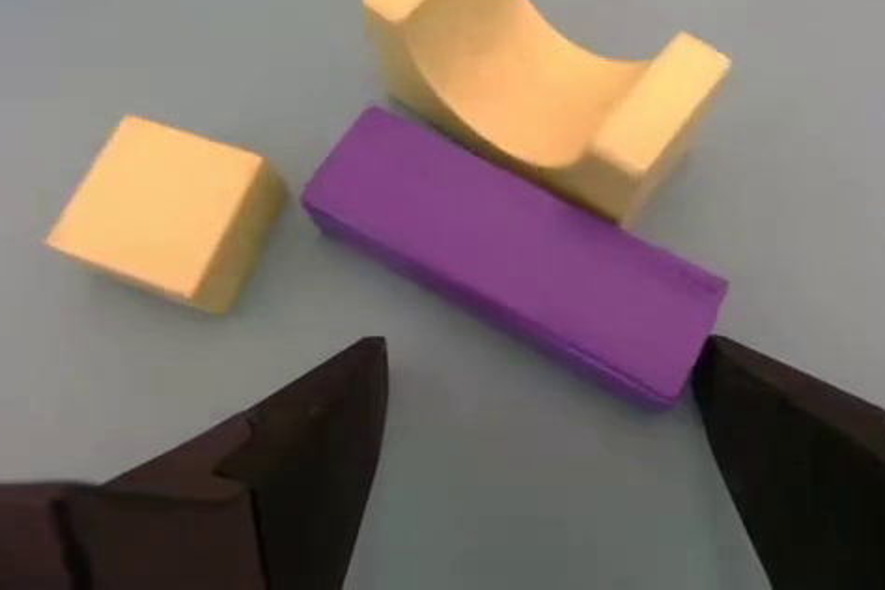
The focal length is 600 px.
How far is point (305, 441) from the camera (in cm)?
6.8
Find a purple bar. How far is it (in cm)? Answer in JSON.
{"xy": [512, 254], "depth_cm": 10.3}
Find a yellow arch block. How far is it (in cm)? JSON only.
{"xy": [538, 70], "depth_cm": 11.8}
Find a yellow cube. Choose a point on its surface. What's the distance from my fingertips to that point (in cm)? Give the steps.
Where the fingertips would meet: pixel (538, 359), depth ≈ 10.9 cm
Yellow cube: pixel (167, 213), depth ≈ 10.9 cm
Ahead = object depth - fingertip depth = 10.9 - 10.9 = 0.0 cm
Right of the fingertips ≈ -6.7 cm
Down from the fingertips ≈ -2.6 cm
Total distance = √(ahead² + right² + down²) = √(0.0² + (-6.7)² + (-2.6)²) = 7.2 cm
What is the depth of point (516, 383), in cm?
11.1
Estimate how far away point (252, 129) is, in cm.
13.2
